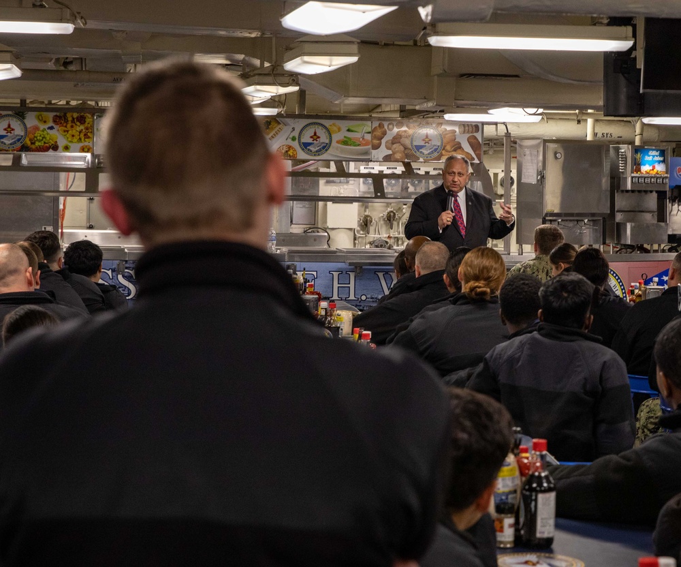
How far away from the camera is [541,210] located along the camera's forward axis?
11703mm

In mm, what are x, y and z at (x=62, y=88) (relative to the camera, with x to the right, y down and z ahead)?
(-3265, -2282, 10414)

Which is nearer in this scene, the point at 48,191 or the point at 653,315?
the point at 653,315

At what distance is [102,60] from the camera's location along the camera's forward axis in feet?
28.5

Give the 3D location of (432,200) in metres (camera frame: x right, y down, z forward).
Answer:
(0.75, -0.68, 7.20)

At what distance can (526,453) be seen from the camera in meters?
2.40

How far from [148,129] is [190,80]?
0.26 ft

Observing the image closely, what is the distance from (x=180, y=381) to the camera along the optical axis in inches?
37.4

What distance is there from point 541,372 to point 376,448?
2514 mm

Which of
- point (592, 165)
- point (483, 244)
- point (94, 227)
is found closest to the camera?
point (483, 244)

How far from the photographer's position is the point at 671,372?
7.73 feet

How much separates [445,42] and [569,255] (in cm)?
181

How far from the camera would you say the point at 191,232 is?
1012 millimetres

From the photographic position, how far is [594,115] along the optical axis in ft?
44.4

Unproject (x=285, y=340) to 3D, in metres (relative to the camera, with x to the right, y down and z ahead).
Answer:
(-0.06, 0.06, 0.97)

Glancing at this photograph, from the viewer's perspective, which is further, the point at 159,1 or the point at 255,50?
the point at 255,50

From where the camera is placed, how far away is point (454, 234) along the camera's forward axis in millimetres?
7105

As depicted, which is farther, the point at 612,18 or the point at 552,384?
the point at 612,18

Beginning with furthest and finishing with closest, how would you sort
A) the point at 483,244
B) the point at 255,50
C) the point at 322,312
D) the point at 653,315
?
1. the point at 255,50
2. the point at 483,244
3. the point at 322,312
4. the point at 653,315

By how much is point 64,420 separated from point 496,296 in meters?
3.69

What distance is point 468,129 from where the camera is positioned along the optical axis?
10172 mm

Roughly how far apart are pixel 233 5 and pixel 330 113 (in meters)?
7.12

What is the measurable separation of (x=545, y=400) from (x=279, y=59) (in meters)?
6.63
